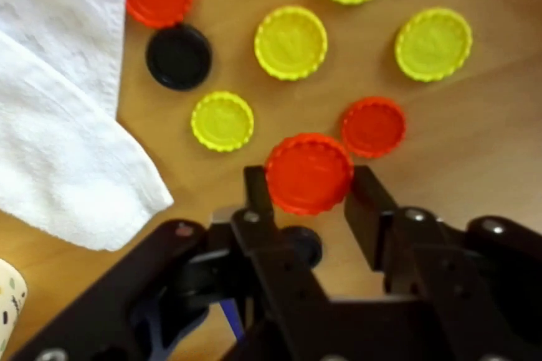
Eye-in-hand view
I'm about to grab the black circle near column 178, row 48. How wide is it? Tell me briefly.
About 0.032m, judging by the image.

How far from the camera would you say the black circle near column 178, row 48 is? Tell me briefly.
Close to 0.216m.

